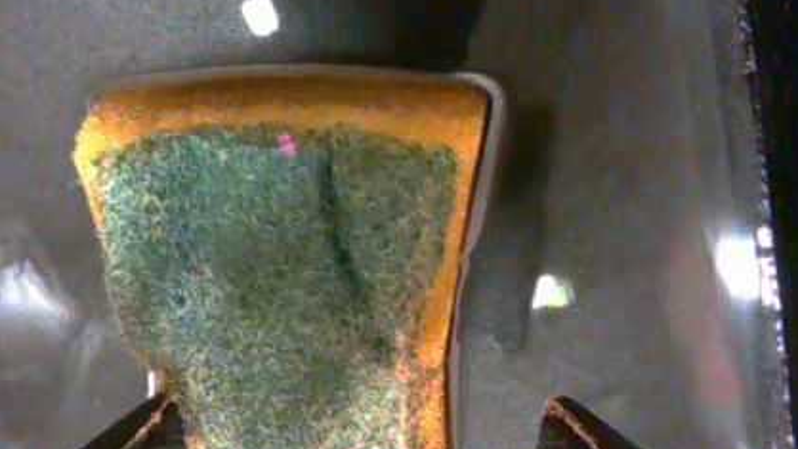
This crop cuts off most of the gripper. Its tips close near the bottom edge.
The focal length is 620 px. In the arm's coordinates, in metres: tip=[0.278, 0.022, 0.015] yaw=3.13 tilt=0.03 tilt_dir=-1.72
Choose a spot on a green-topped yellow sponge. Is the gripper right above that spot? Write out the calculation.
Green-topped yellow sponge: pixel (279, 260)
Where the gripper would land: (357, 423)
Gap right in the image ≈ -0.011 m
Gap up in the image ≈ 0.027 m
Image right, in the arm's axes = (cos(yaw), sin(yaw)) = (cos(3.13), sin(3.13)) = (-1.000, 0.012)
Image up, in the arm's axes = (-sin(yaw), cos(yaw)) = (-0.012, -1.000)
Move = gap right × image right + gap up × image up = -0.011 × (-1.000, 0.012) + 0.027 × (-0.012, -1.000) = (0.011, -0.027) m
New position = tip + move = (0.278, 0.022) + (0.011, -0.027) = (0.289, -0.005) m
Distance to move = √(0.011² + (-0.027)²) = 0.029 m
Lined up (within 0.02 m)? 0.029 ≥ 0.02, so no
